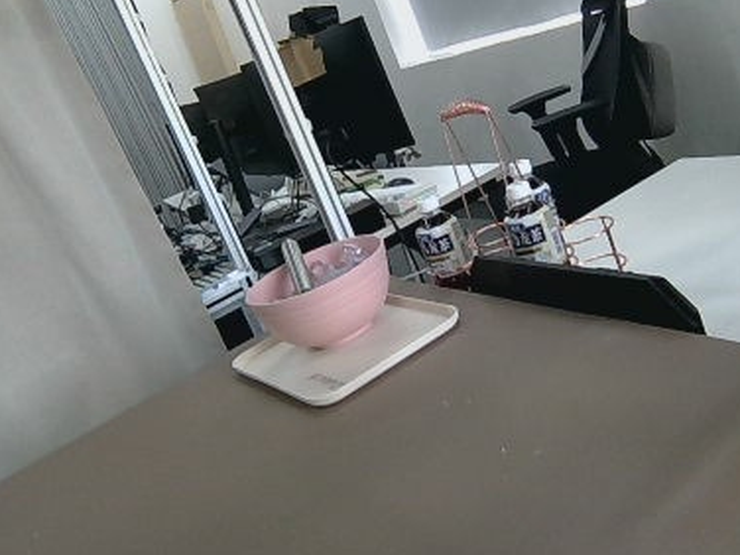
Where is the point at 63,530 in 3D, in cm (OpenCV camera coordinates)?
(-32.8, 27.1, 101.0)

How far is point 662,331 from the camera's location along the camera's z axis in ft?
2.843

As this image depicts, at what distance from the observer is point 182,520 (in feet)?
3.006

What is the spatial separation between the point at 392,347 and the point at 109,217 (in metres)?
0.940

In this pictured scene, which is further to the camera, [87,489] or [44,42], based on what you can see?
[44,42]

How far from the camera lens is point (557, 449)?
75.1cm

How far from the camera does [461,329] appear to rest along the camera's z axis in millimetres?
1081

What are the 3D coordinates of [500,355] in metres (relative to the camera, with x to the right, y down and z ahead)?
(0.140, 0.083, 0.969)

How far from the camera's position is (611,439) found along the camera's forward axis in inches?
28.78

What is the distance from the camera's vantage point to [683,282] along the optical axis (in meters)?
1.192

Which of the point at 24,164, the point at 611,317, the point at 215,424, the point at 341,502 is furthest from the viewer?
the point at 24,164

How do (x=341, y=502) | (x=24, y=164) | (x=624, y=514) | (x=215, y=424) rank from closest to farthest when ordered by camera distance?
(x=624, y=514), (x=341, y=502), (x=215, y=424), (x=24, y=164)

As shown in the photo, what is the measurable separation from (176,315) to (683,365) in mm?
1302

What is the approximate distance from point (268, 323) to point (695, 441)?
2.041ft

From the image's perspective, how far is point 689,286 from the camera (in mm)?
1171

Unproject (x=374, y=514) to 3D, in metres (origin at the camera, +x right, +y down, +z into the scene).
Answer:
(0.005, 0.199, 0.775)

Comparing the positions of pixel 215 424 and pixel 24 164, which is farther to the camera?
pixel 24 164

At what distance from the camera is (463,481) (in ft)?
2.515

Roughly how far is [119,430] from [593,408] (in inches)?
27.70

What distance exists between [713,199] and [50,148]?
4.006 ft

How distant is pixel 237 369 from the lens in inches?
49.19

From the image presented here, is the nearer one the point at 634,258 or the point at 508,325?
the point at 508,325

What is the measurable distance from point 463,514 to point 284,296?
60.3 centimetres
